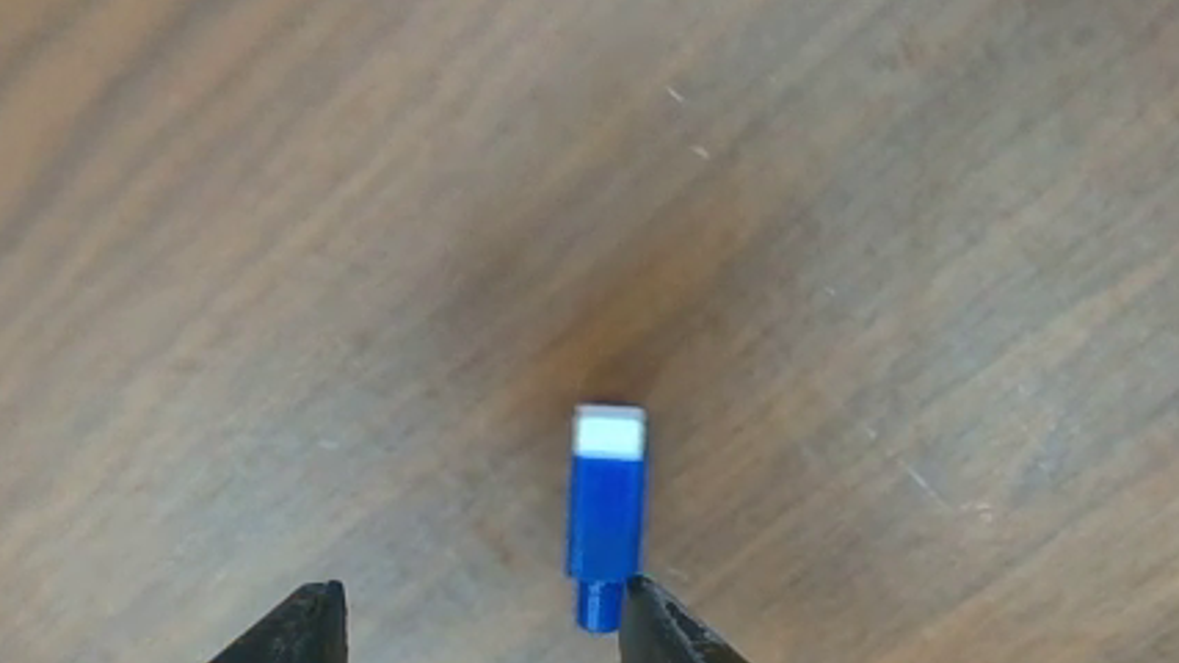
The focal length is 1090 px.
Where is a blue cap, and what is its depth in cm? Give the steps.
Position in the image: (603, 504)
Edge pixels: (601, 634), (610, 405)
Size in pixels = sqrt((610 - 601)**2 + (634 - 405)**2) = 229 px
True size ~ 4.1 cm
Distance from the camera = focal length * true size / size in pixels = 1090 * 4.1 / 229 = 19.5 cm
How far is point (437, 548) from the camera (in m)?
0.208
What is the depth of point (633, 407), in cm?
19.5
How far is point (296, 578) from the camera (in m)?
0.214
